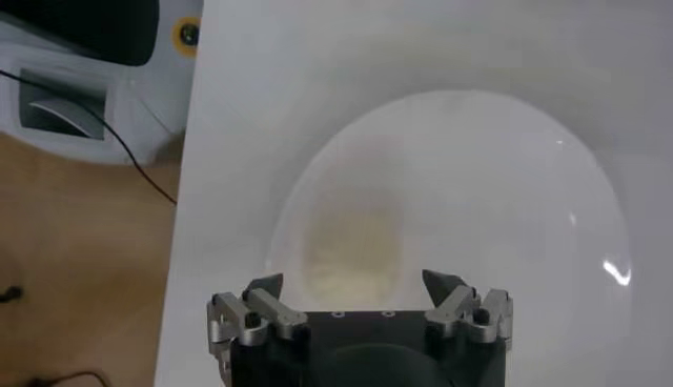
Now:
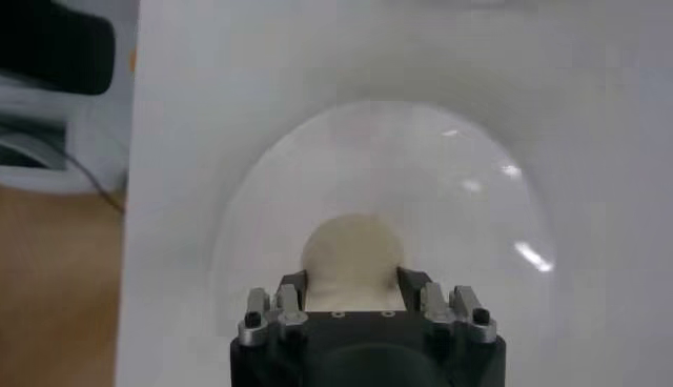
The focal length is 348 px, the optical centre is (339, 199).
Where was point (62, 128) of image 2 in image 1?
[102, 98]
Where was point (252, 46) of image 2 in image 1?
[325, 17]
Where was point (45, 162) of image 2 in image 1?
[85, 131]
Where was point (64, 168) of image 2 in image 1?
[102, 138]
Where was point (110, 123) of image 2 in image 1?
[149, 95]
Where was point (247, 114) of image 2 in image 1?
[314, 91]
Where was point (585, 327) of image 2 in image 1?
[659, 351]
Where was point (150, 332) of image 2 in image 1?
[199, 317]
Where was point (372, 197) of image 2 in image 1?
[442, 191]
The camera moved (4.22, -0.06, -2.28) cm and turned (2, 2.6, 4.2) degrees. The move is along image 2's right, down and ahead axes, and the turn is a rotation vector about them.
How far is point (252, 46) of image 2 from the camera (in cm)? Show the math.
Match in image 1: (325, 17)
Lens distortion: small
With the camera's turn undone = (325, 17) rotated by (-2, -2.6, -4.2) degrees = (297, 34)
Parallax in x = 297 - 252 = 45 px
Pixels from centre = 297 - 339 = -42 px
Depth = (focal length * move right - pixels from centre * move ahead) / parallax = (348 * 4.22 - (-42) * (-2.28)) / 45 = (1468.56 - 95.76) / 45 = 1372.8 / 45 = 30.5 cm
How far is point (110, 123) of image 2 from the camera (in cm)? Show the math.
Match in image 1: (149, 95)
Lens distortion: small
With the camera's turn undone = (149, 95) rotated by (-2, -2.6, -4.2) degrees = (123, 120)
Parallax in x = 123 - 110 = 13 px
Pixels from centre = 123 - 339 = -216 px
Depth = (focal length * move right - pixels from centre * move ahead) / parallax = (348 * 4.22 - (-216) * (-2.28)) / 13 = (1468.56 - 492.48) / 13 = 976.08 / 13 = 75.1 cm
